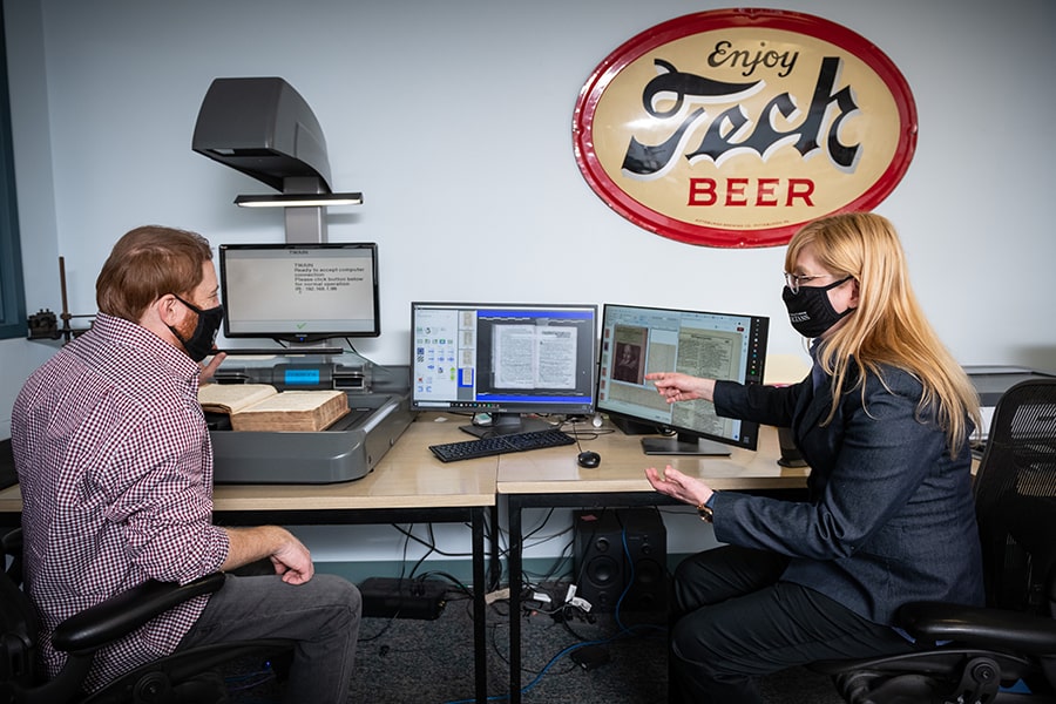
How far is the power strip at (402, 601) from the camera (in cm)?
225.4
